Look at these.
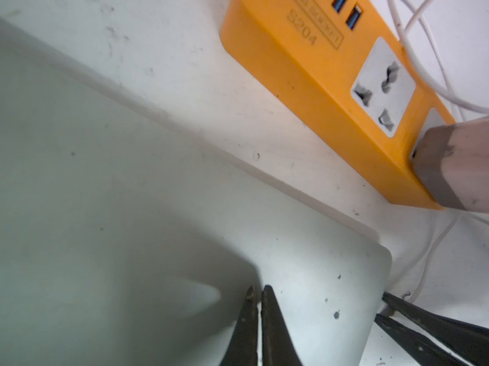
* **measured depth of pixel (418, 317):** 4.9in.
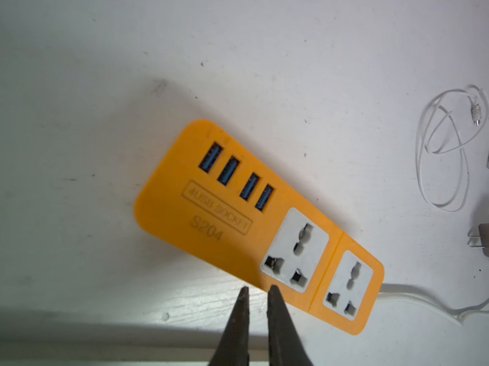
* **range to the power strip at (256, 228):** 4.0in.
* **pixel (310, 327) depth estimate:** 6.0in.
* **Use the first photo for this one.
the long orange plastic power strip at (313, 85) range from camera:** 3.5in.
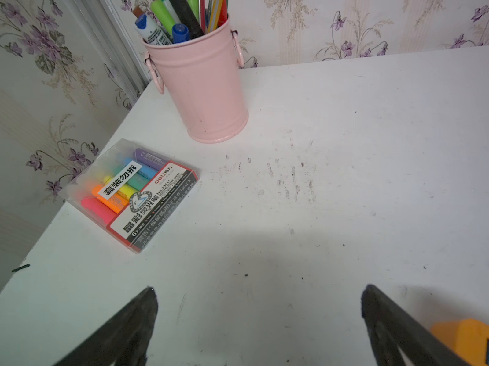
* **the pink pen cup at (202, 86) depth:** 9.4in.
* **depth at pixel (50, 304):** 8.3in.
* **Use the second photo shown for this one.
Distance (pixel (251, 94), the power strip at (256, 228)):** 3.1in.
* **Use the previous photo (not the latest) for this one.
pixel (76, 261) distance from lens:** 4.0in.
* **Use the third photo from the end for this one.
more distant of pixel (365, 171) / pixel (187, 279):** Pixel (365, 171).
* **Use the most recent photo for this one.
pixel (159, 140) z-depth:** 12.7in.
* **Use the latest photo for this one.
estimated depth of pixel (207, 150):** 11.2in.
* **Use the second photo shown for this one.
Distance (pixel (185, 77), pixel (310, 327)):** 7.1in.
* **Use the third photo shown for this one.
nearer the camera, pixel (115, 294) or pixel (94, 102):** Pixel (115, 294).
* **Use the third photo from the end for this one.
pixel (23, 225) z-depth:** 3.1in.
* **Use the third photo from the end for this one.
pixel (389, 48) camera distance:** 3.7in.
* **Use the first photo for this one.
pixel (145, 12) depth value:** 3.6in.
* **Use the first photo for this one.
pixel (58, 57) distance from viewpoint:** 3.3in.
